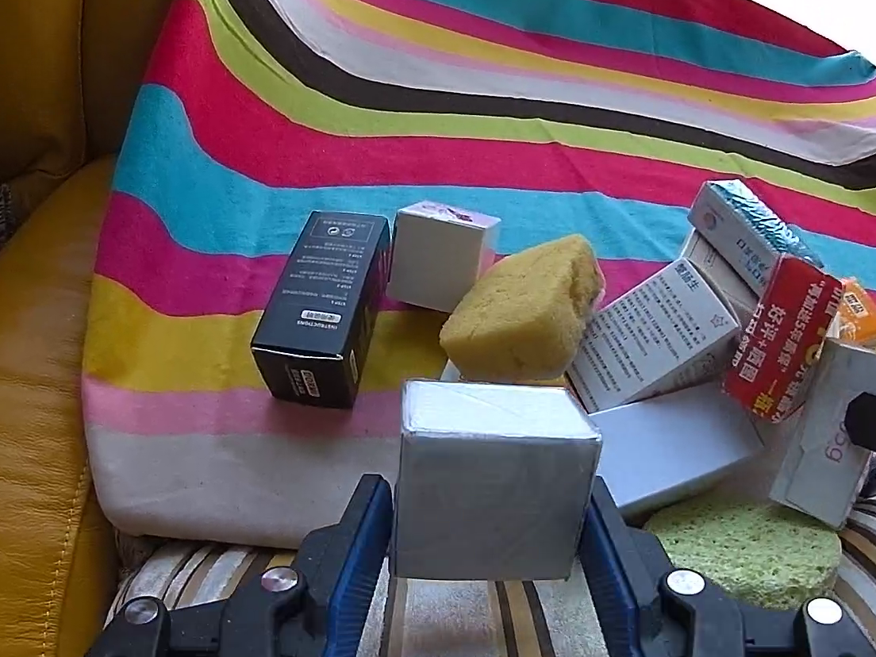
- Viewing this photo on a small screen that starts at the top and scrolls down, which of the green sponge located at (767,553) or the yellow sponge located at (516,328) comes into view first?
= the yellow sponge
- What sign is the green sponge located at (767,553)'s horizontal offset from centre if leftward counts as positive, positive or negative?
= negative
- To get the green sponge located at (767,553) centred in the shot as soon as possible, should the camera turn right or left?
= right
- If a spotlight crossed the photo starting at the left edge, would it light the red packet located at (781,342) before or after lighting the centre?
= after
